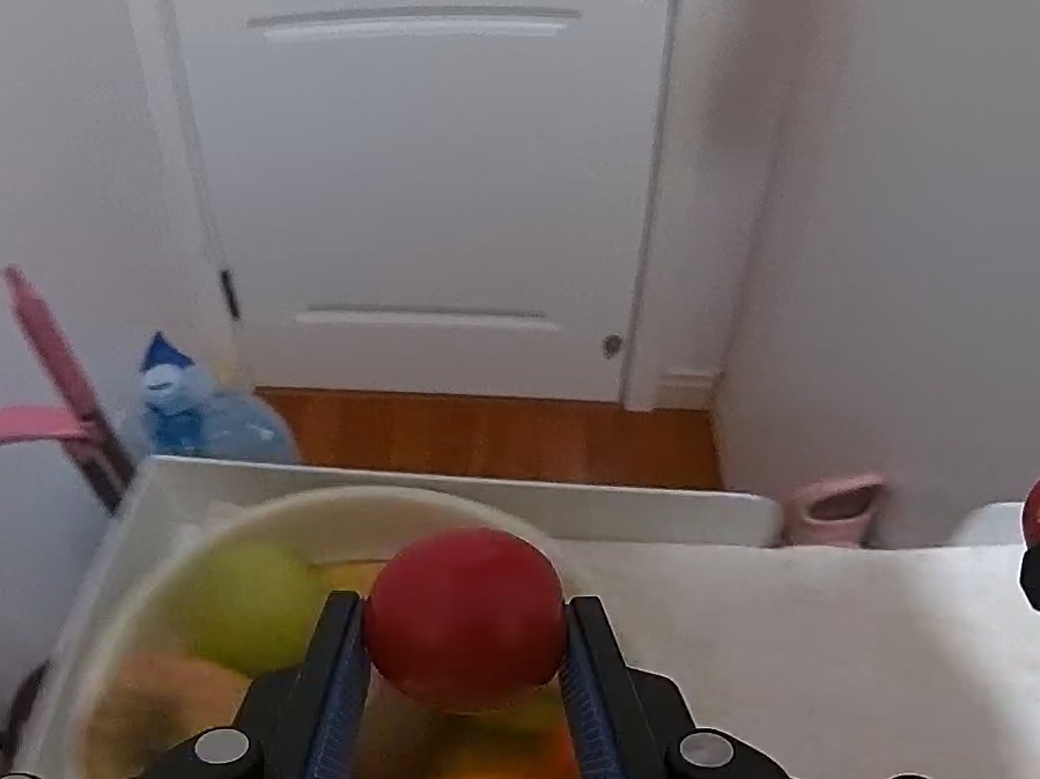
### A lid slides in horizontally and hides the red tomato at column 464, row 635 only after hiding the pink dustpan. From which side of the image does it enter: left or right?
left

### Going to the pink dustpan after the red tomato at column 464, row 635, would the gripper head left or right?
left

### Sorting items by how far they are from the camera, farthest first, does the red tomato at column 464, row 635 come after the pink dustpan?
yes

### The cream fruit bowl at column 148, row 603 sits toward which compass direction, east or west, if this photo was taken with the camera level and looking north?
west

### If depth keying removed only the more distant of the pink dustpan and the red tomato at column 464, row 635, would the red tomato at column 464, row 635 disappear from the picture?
no

